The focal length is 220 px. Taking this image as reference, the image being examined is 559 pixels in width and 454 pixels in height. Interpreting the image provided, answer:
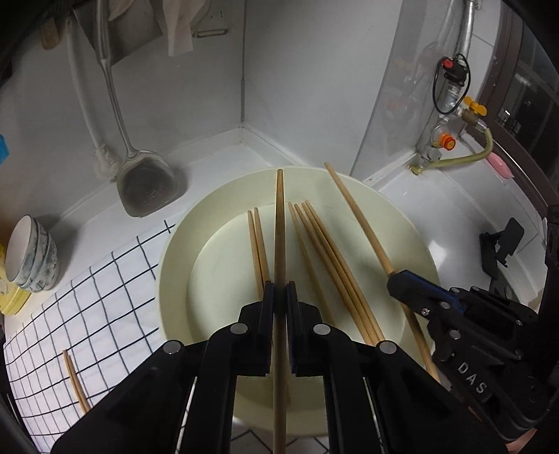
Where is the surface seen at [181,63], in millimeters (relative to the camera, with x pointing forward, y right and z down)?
(232, -155, -269)

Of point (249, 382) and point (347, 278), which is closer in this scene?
point (249, 382)

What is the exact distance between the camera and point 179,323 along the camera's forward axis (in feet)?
0.569

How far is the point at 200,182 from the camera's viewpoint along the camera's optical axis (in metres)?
0.353

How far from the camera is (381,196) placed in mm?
250

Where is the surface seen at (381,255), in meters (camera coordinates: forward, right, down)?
(0.151, 0.078, 0.017)

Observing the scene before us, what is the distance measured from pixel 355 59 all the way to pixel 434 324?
0.257 metres

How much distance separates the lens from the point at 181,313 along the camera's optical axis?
0.613 ft

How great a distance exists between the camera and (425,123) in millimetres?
362

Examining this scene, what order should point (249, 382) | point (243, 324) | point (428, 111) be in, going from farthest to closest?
point (428, 111) → point (249, 382) → point (243, 324)

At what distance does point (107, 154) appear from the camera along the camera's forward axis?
0.793ft

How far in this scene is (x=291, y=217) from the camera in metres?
0.287

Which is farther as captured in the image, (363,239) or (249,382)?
(363,239)

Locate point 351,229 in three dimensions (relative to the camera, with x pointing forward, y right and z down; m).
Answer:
(0.285, 0.099, -0.005)

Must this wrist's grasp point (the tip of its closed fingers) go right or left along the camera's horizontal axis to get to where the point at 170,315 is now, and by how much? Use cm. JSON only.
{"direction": "left", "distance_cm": 9.7}

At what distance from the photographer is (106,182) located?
0.914 ft

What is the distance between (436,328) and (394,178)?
1.294 feet

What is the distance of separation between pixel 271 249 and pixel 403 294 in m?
0.163

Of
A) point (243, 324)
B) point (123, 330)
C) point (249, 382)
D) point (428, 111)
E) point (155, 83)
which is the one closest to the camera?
point (243, 324)

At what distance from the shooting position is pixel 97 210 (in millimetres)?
289

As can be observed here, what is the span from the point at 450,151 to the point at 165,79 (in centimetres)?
56.2

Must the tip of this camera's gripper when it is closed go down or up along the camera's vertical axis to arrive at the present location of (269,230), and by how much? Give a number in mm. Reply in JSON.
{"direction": "up", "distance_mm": 39}

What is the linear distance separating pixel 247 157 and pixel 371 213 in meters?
0.260

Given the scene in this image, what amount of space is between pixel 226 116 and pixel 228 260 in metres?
0.297

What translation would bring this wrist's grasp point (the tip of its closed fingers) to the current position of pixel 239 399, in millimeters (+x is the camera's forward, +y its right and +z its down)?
(16, -36, 113)

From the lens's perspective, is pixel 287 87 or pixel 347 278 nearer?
pixel 347 278

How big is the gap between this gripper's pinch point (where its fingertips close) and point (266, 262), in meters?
0.115
